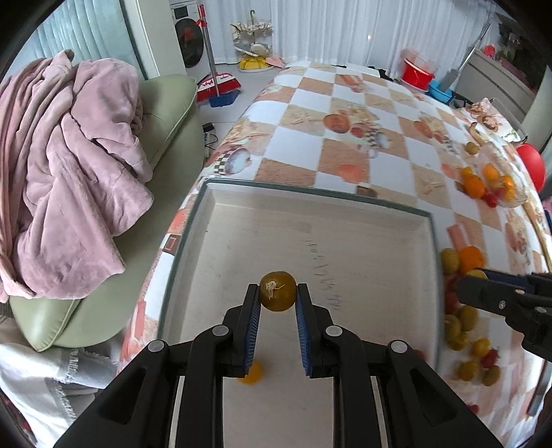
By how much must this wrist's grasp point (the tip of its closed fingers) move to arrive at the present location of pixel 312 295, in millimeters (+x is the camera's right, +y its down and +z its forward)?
(28, 13, 32)

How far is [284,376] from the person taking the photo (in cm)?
13.5

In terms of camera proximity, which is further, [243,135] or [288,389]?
[243,135]

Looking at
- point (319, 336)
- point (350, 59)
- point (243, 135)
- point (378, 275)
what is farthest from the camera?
point (350, 59)

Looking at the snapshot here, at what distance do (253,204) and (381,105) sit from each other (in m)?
0.320

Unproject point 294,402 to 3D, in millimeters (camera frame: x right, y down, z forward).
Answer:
(12, 127, 125)

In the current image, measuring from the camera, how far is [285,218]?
192 millimetres

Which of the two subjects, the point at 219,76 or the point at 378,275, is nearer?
the point at 378,275

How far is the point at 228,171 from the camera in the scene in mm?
222

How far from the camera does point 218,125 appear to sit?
1.162 meters

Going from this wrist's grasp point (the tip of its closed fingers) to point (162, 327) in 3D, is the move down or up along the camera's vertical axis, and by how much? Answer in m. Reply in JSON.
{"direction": "down", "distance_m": 0.030}

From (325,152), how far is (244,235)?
0.147 m

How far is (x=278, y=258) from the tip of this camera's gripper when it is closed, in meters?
0.049

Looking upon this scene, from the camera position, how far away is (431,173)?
0.766ft

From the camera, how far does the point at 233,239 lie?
7.26 inches

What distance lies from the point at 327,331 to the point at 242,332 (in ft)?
0.113

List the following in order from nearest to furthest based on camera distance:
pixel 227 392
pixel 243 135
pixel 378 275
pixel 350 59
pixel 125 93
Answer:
pixel 227 392 < pixel 378 275 < pixel 243 135 < pixel 125 93 < pixel 350 59

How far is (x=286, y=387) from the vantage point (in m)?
0.131

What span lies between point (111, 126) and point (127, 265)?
1.287 feet

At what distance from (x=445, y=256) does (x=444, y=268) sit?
0.040ft

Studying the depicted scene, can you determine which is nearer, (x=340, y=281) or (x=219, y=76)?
(x=340, y=281)

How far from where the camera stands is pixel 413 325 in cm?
15.1

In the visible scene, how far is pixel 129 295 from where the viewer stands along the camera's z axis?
543 millimetres

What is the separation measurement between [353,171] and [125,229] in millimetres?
459

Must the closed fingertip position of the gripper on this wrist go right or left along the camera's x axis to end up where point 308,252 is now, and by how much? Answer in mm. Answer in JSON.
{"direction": "right", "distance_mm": 26}

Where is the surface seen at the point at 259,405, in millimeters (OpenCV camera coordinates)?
(-14, 130, 124)

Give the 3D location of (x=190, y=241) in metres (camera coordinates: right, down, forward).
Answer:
(-0.070, 0.005, 0.161)
